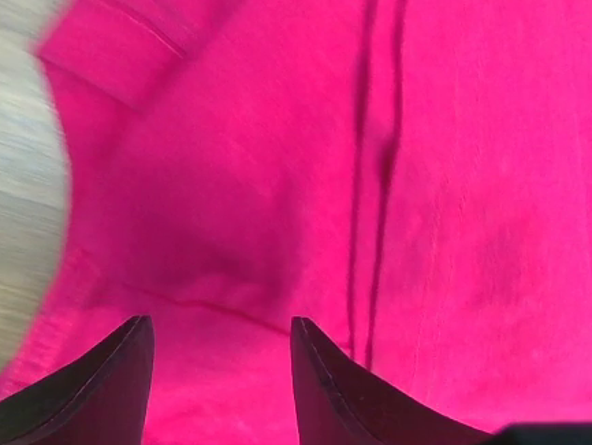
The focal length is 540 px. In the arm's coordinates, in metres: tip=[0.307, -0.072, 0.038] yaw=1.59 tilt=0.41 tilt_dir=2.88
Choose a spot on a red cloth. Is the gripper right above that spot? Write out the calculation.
Red cloth: pixel (395, 134)
Spot straight below the gripper: (214, 288)
Gap right in the picture: about 0.052 m
Gap up in the picture: about 0.048 m
Picture right, in the arm's axes = (cos(yaw), sin(yaw)) = (cos(1.59), sin(1.59)) = (-0.019, 1.000)
Picture up, in the arm's axes = (-sin(yaw), cos(yaw)) = (-1.000, -0.019)
Move = gap right * picture right + gap up * picture up = 0.052 * (-0.019, 1.000) + 0.048 * (-1.000, -0.019) = (-0.049, 0.051) m
New position = tip + move = (0.307, -0.072) + (-0.049, 0.051) = (0.258, -0.021) m
Length of the move = sqrt((-0.049)^2 + 0.051^2) = 0.071 m
Lined up (within 0.02 m)? 0.071 >= 0.02, so no
